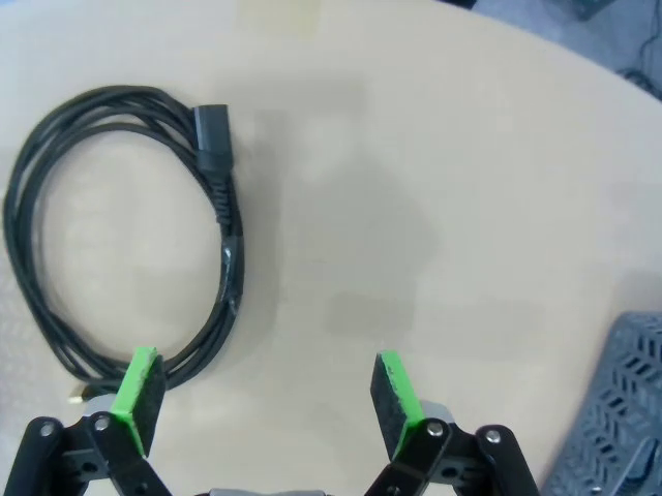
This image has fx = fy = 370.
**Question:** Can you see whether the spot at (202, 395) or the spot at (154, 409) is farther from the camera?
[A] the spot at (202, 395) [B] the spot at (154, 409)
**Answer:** A

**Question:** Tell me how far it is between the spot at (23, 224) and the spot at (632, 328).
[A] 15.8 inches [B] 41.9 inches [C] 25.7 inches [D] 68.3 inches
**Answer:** A

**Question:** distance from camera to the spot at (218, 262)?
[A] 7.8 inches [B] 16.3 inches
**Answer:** A

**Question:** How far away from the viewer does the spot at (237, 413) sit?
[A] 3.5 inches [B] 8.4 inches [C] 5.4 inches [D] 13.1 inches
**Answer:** B

